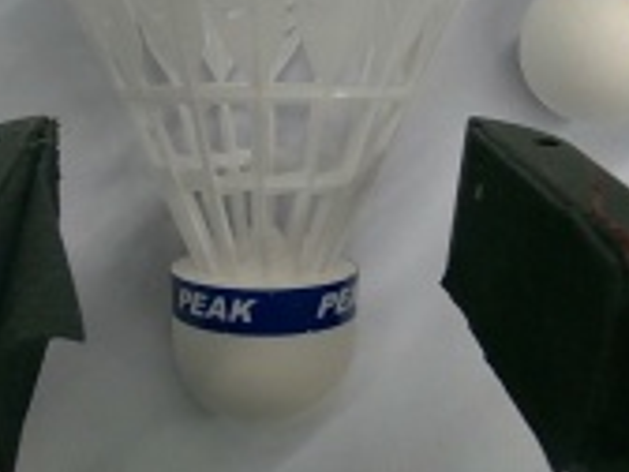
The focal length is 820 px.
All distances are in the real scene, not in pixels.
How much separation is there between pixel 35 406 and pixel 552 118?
0.316 ft

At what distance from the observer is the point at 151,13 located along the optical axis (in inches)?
3.39

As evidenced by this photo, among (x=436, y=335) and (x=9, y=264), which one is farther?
(x=436, y=335)

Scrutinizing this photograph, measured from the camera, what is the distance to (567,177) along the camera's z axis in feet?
0.305

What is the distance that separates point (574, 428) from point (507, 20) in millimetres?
80

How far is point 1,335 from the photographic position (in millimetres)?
81

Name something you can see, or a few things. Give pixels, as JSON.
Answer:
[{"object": "blue band marked PEAK", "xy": [263, 309]}]

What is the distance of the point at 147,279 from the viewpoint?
123 mm

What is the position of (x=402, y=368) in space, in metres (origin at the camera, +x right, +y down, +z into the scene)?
(0.014, 0.021, 0.133)

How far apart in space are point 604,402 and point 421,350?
5.3 cm

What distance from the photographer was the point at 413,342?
133 mm

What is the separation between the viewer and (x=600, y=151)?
5.68 inches

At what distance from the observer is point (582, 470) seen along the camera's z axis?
0.086 meters

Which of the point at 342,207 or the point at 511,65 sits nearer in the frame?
the point at 342,207

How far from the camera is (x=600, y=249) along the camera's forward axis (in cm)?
8.1

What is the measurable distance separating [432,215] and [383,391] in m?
0.029

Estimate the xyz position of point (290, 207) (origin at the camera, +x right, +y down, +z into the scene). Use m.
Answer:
(-0.003, -0.003, 0.100)

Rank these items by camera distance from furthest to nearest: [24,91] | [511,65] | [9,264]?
[511,65], [24,91], [9,264]
